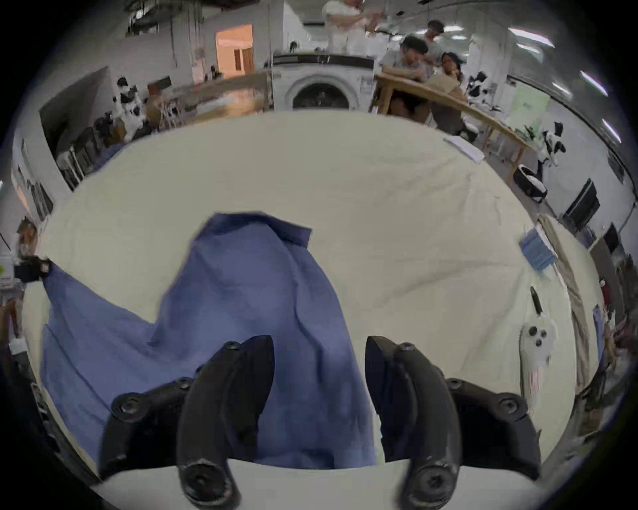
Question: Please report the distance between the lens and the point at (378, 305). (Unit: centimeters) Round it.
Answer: About 17 centimeters

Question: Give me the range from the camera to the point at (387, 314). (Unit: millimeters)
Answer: About 168 millimeters

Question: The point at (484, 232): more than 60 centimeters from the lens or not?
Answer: No

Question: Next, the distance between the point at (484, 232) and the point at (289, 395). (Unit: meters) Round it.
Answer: About 0.36 meters

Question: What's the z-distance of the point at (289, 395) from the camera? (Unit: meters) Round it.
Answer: About 0.12 meters

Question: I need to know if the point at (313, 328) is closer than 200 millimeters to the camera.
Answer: Yes

